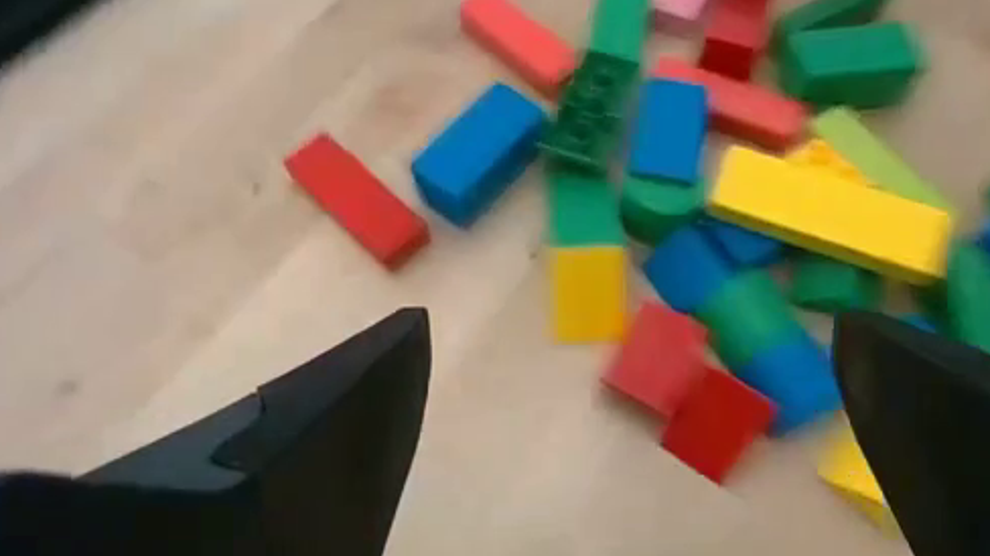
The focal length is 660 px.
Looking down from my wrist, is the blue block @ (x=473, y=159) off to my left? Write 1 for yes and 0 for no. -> 1
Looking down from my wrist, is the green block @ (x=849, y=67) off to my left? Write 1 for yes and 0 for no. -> 0
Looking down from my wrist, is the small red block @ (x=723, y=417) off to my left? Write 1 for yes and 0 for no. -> 0
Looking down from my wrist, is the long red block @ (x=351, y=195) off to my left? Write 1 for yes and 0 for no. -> 1
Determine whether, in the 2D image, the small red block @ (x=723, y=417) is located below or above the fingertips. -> The small red block @ (x=723, y=417) appears below the fingertips in the 2D image.
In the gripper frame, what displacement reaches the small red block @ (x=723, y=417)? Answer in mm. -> Move 48 mm right, 92 mm down and 108 mm forward.
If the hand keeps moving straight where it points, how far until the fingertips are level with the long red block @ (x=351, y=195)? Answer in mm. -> I'd say 184 mm.
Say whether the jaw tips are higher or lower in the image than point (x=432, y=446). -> The jaw tips are higher in the image.
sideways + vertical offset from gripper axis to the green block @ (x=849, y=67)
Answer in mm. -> The alignment correction needed for the green block @ (x=849, y=67) in the gripper's frame is 124 mm right and 22 mm up.
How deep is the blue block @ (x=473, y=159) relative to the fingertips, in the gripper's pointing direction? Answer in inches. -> Approximately 7 in.
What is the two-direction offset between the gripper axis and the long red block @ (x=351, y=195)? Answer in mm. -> The alignment correction needed for the long red block @ (x=351, y=195) in gripper coordinates is 105 mm left and 31 mm down.
